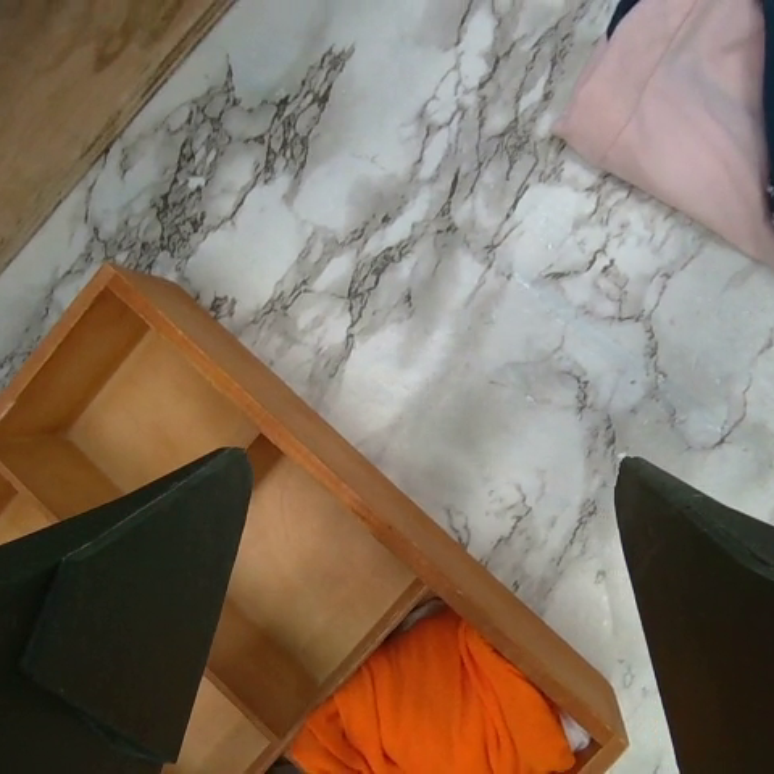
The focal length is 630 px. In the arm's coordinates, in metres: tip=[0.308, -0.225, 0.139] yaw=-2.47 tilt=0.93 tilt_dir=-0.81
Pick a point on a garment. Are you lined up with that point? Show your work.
Garment: at (436, 705)
Spot straight below the gripper: (472, 452)
Error right in the picture: about -0.010 m
Error up in the picture: about -0.089 m
Picture right, in the arm's axes = (cos(yaw), sin(yaw)) = (cos(-2.47), sin(-2.47)) = (-0.783, -0.622)
Picture up, in the arm's axes = (-sin(yaw), cos(yaw)) = (0.622, -0.783)
Move = error right * picture right + error up * picture up = -0.010 * (-0.783, -0.622) + (-0.089) * (0.622, -0.783) = (-0.048, 0.076) m
Target = tip + move = (0.308, -0.225) + (-0.048, 0.076) = (0.260, -0.149) m
Distance to move = sqrt((-0.048)^2 + 0.076^2) = 0.090 m
Lined up (within 0.02 m)? 0.090 >= 0.02, so no
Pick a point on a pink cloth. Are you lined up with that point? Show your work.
Pink cloth: at (665, 113)
Spot straight below the gripper: (472, 452)
Error right in the picture: about 0.079 m
Error up in the picture: about 0.134 m
Picture right, in the arm's axes = (cos(yaw), sin(yaw)) = (cos(-2.47), sin(-2.47)) = (-0.783, -0.622)
Picture up, in the arm's axes = (-sin(yaw), cos(yaw)) = (0.622, -0.783)
Move = error right * picture right + error up * picture up = 0.079 * (-0.783, -0.622) + 0.134 * (0.622, -0.783) = (0.021, -0.154) m
Target = tip + move = (0.308, -0.225) + (0.021, -0.154) = (0.329, -0.379) m
Distance to move = sqrt(0.021^2 + (-0.154)^2) = 0.155 m
Lined up (within 0.02 m)? 0.155 >= 0.02, so no
